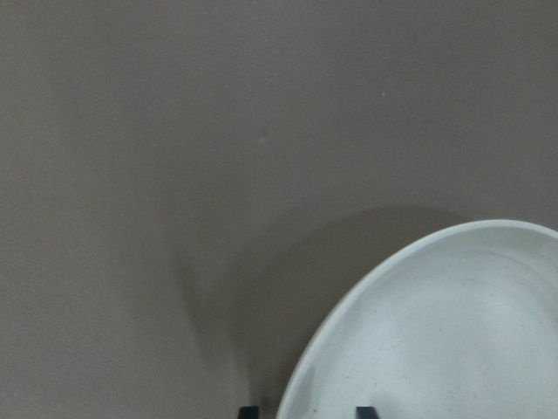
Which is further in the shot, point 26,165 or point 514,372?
point 514,372

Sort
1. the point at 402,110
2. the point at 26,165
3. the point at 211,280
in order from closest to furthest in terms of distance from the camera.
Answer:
the point at 26,165, the point at 211,280, the point at 402,110

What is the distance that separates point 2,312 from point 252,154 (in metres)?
0.11

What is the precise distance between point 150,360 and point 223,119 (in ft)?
0.33

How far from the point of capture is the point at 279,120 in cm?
17.2

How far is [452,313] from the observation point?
0.614ft

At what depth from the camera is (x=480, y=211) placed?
211 millimetres

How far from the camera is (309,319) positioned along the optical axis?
17.9 cm

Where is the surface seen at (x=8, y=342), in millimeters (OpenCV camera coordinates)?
(-95, 46, 141)

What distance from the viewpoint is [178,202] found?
15.9cm

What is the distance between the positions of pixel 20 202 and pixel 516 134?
0.769ft

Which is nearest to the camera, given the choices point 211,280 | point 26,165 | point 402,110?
point 26,165

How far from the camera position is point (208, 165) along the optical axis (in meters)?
0.16

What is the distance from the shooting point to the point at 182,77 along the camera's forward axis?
15.9 centimetres

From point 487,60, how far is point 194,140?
15.8 centimetres

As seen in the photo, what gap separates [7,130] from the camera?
0.14 metres

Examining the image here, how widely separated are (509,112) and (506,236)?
0.241ft

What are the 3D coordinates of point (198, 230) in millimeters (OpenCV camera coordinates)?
(-32, 7, 162)

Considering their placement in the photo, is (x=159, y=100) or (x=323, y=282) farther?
(x=323, y=282)

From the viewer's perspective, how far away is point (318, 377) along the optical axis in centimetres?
16.7

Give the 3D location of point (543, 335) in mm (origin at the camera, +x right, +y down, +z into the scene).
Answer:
(130, 61, 198)

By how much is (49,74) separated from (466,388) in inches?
8.58

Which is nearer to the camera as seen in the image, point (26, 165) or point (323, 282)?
point (26, 165)
